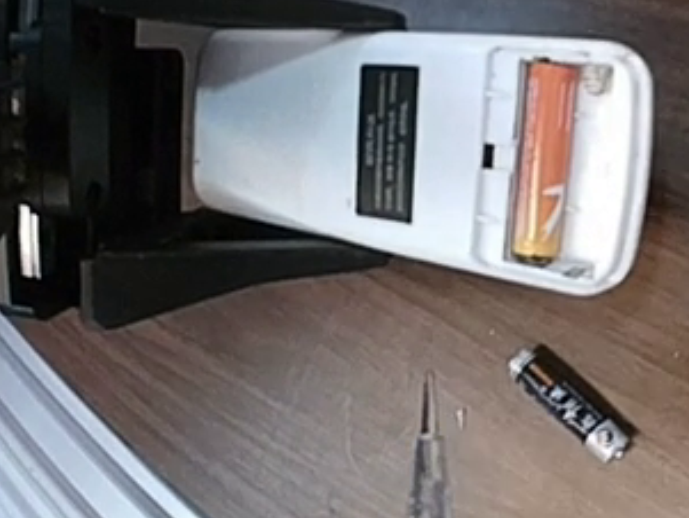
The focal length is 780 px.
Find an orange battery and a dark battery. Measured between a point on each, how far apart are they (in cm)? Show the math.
Orange battery: pixel (550, 83), depth: about 16.2 cm
Dark battery: pixel (539, 370), depth: about 22.1 cm
Difference across the image: about 7.5 cm
Depth difference = 22.1 - 16.2 = 5.9 cm
Straight-line distance = sqrt(difference across the image^2 + depth difference^2) = sqrt(7.5^2 + 5.9^2) = 9.5 cm
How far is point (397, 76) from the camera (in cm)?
17.8
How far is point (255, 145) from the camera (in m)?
0.203
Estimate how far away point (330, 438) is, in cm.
26.0
